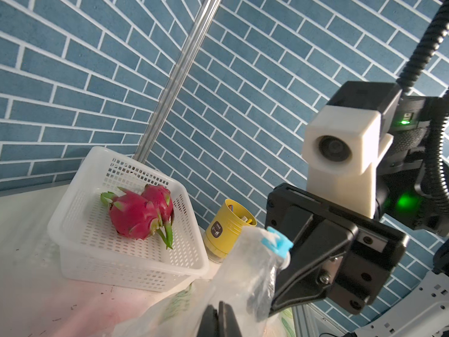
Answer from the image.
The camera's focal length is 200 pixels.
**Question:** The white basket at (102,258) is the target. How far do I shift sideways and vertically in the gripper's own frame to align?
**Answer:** Left by 15.8 cm, down by 11.2 cm.

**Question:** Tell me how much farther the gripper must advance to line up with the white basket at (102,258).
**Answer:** 14.8 cm.

